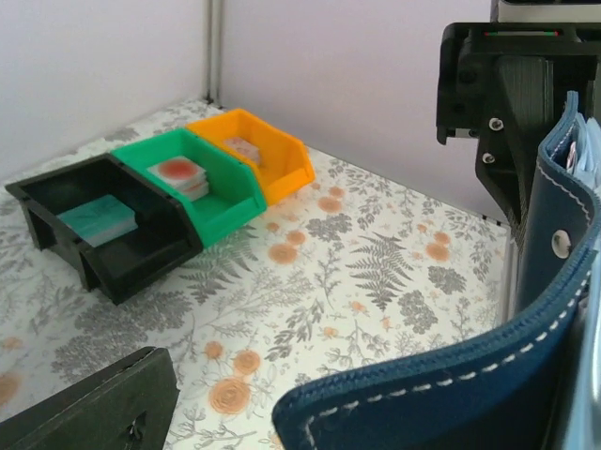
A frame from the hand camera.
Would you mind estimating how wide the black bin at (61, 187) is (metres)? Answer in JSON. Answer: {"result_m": 0.137}
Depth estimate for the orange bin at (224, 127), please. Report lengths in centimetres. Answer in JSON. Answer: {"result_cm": 68.9}
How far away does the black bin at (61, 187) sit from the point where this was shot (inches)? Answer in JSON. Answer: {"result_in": 19.4}
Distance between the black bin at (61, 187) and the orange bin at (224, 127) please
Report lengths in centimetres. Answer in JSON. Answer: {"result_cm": 26.7}
